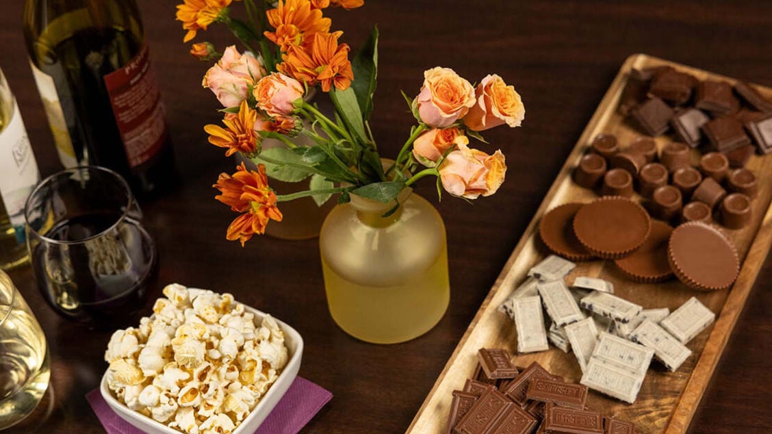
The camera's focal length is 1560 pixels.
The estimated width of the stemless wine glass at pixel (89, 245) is 10.4 centimeters.
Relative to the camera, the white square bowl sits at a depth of 95.0 centimeters.
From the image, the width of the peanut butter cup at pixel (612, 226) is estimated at 5.1 centimeters.
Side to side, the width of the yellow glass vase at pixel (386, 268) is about 9.0 centimeters.
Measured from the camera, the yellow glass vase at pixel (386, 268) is 98.3 centimeters away.
